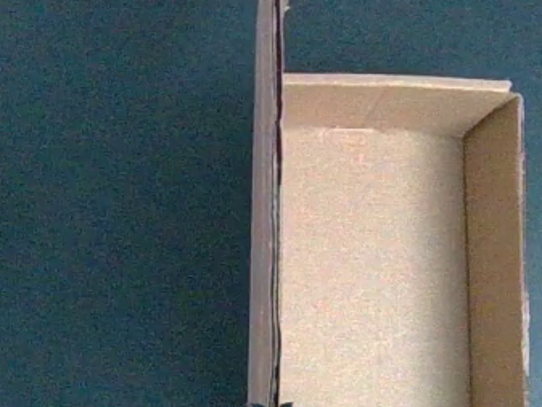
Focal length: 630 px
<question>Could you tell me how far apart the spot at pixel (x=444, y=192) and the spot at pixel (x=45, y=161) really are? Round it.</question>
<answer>7 inches</answer>
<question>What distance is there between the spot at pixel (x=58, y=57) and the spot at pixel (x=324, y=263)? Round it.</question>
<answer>Just about 6 inches.</answer>
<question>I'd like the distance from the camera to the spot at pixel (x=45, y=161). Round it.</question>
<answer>The spot at pixel (x=45, y=161) sits about 11 inches away.</answer>
